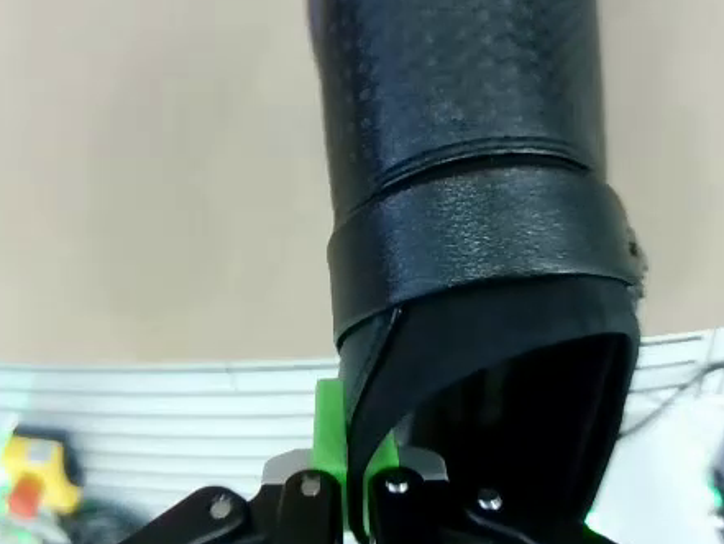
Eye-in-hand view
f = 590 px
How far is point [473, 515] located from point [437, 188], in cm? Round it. roughly 6 centimeters
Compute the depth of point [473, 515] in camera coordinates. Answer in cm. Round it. Maybe 10 centimeters.
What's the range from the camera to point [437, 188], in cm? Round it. It's about 10 centimeters away.
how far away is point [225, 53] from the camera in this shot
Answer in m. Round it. That's 0.29 meters.
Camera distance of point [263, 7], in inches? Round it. Maybe 11 inches.
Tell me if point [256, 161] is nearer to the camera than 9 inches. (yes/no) No
